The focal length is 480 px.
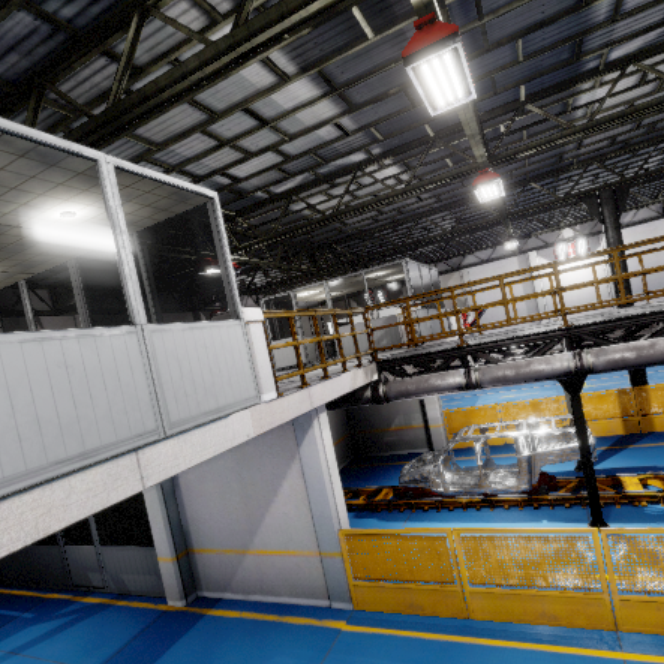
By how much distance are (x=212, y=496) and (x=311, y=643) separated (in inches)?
133

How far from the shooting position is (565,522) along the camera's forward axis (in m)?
10.7

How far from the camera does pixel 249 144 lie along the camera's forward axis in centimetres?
1014

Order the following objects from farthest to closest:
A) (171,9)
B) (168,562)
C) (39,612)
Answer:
(39,612), (168,562), (171,9)

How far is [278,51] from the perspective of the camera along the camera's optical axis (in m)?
7.42

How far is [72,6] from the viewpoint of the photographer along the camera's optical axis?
554cm

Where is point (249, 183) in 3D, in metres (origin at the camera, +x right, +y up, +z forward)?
(-2.14, 3.68, 12.27)

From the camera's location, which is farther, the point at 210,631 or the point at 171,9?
the point at 210,631

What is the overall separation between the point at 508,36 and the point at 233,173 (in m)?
5.93

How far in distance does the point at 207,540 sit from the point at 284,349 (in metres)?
9.76

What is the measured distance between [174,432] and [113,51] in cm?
512

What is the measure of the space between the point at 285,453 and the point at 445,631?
3882mm

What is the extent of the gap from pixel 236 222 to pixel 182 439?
11.3 metres

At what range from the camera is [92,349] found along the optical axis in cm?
418

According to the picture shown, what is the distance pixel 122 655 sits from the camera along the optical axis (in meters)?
7.92

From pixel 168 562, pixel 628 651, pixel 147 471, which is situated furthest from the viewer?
pixel 168 562

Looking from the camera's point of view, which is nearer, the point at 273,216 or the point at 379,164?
the point at 379,164

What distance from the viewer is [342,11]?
6.84 m

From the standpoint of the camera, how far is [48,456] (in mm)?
3549

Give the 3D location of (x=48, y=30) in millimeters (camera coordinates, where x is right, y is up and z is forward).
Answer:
(-3429, 3601, 5769)

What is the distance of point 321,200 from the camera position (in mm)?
15084

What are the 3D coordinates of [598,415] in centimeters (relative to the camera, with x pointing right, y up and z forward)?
(877, -289, 1687)

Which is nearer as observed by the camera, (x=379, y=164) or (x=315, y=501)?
(x=315, y=501)
